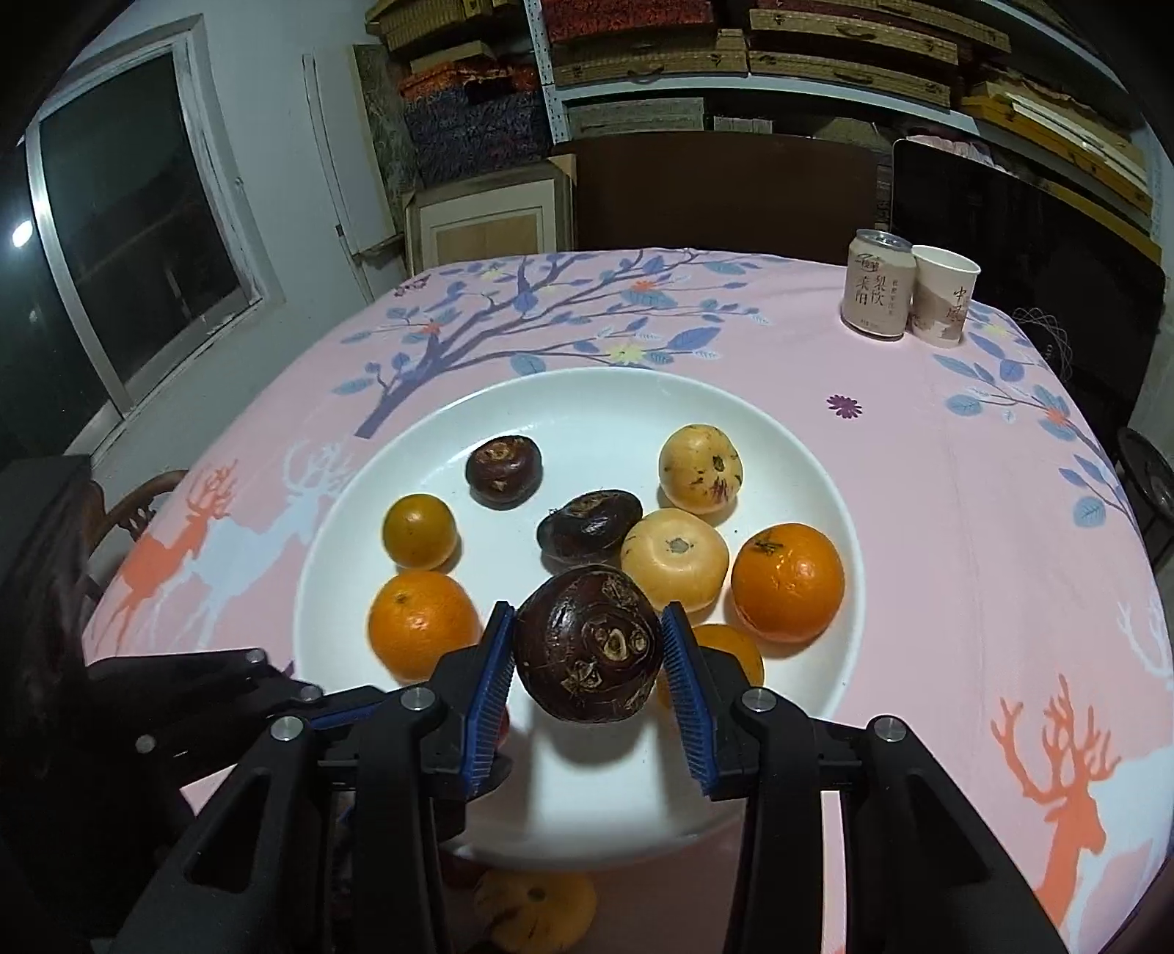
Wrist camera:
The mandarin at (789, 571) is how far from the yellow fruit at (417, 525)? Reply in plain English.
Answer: Just about 16 cm.
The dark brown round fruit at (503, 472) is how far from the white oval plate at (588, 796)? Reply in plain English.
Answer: Just about 16 cm.
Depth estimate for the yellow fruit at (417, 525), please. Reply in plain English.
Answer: 20 cm.
